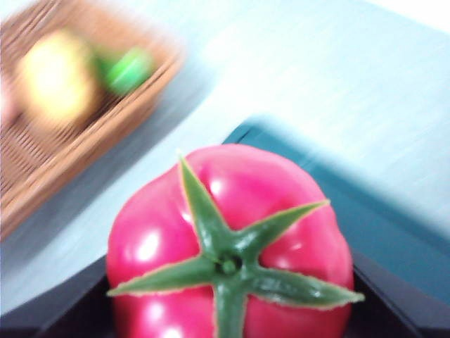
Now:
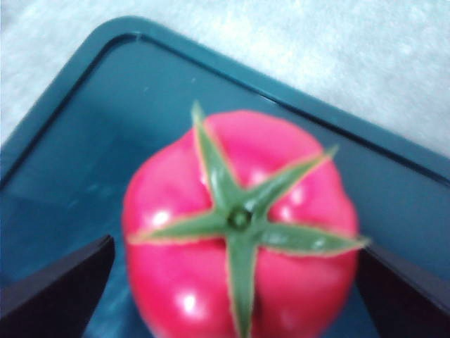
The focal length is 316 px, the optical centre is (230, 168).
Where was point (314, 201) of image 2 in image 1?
moved
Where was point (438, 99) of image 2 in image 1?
[421, 178]
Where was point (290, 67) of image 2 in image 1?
[345, 151]
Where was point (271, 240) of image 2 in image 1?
moved
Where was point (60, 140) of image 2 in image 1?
hidden
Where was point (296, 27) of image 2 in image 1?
[348, 132]
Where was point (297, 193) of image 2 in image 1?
moved
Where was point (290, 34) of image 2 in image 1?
[345, 135]
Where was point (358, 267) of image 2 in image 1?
on the gripper
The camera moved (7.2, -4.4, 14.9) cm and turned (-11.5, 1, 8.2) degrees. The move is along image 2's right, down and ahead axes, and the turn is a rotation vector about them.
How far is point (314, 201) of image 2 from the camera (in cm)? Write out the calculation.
Same point in image 1: it moved, so can't triangulate
Depth by eye ≈ 8.4 cm
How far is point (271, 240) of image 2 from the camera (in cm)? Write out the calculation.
Same point in image 1: it moved, so can't triangulate
Depth by eye ≈ 7.9 cm
